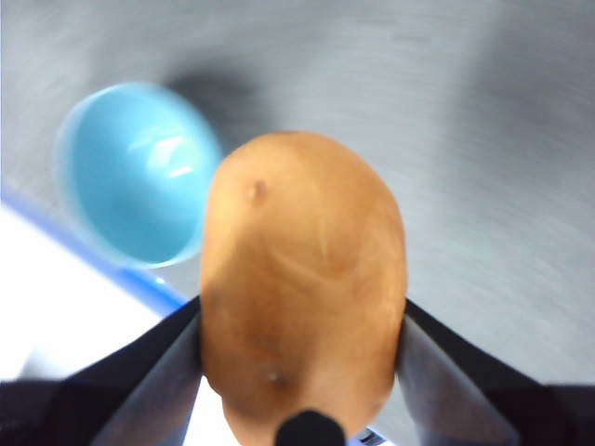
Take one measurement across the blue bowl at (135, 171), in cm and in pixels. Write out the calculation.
Physical size: about 12.3 cm
Opposite edges: (112, 260), (154, 85)
Size in the image = sqrt((154 - 112)^2 + (260 - 85)^2) = 180 px
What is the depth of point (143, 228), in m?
0.316
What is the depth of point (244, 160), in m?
0.104
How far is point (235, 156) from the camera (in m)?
0.108
